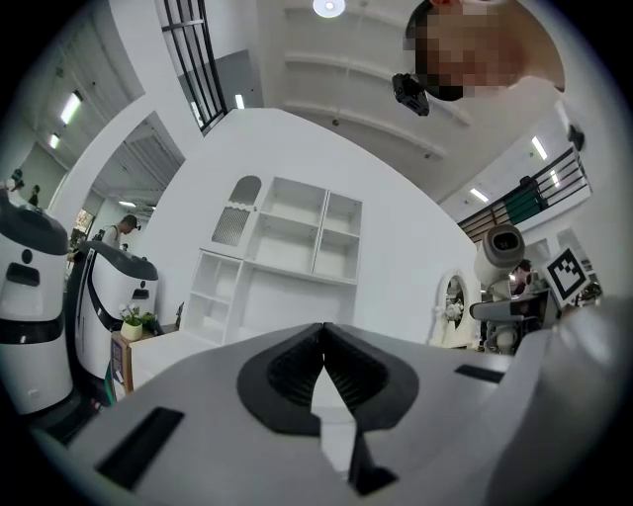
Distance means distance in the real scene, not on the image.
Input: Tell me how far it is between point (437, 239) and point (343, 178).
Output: 1.24 m.
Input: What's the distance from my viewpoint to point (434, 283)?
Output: 1.25 m.
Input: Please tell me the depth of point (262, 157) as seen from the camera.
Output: 1.40 m.
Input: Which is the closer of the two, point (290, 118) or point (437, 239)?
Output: Point (437, 239).
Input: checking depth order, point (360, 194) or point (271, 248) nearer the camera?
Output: Point (271, 248).
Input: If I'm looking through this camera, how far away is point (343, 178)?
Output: 1.44 m.
